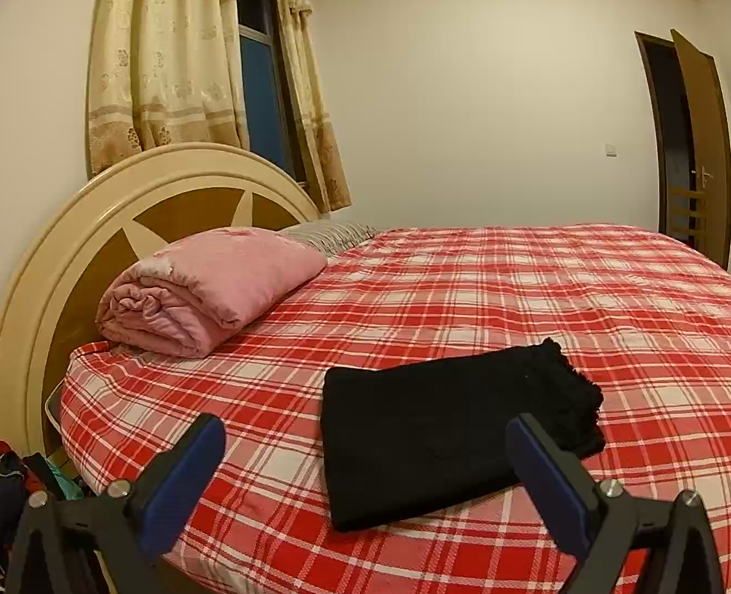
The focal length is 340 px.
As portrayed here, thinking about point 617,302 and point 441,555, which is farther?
point 617,302

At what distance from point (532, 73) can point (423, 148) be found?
1040 mm

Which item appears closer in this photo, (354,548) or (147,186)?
(354,548)

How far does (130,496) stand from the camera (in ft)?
0.192

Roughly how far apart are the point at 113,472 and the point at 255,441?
0.252 meters

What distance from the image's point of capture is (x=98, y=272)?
2.453 feet

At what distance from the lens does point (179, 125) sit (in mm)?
1033

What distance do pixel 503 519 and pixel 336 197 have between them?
1.940 meters

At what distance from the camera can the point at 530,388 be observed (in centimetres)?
34.9

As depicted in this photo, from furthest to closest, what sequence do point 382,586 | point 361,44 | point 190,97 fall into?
point 361,44, point 190,97, point 382,586

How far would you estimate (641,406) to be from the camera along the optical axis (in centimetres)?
31.2

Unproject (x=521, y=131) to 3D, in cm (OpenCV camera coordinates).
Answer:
(109.0, -118.4, 199.0)

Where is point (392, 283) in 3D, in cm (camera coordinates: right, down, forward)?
(7.0, -3.5, 88.3)

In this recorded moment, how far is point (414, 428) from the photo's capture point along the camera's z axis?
1.110ft

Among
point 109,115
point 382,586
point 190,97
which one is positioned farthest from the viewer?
point 190,97

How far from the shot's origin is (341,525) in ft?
0.830

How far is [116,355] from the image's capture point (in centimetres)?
65.0

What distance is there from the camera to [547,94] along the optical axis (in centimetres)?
183.4

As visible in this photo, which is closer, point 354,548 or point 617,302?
point 354,548

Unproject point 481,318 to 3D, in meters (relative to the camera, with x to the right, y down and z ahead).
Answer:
(0.225, 0.040, 0.629)

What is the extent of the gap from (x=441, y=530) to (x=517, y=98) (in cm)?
254.2

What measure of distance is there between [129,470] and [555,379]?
58.5cm

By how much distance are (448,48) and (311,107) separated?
115.4 cm
